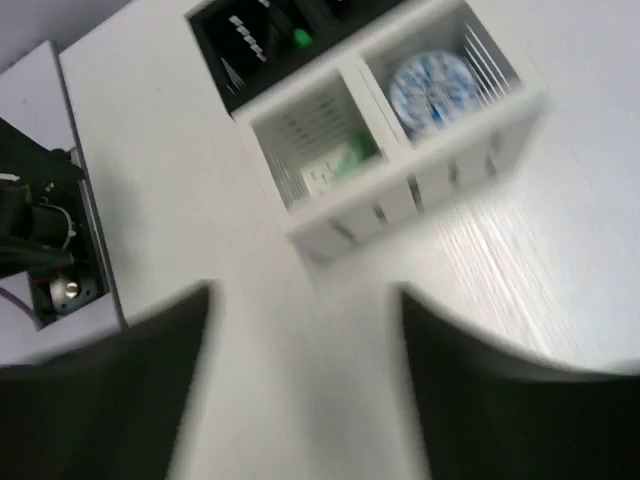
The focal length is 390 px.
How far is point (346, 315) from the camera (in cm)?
37.6
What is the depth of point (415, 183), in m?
0.274
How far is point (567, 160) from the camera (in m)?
0.336
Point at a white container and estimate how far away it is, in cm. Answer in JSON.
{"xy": [334, 99], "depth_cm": 29.9}
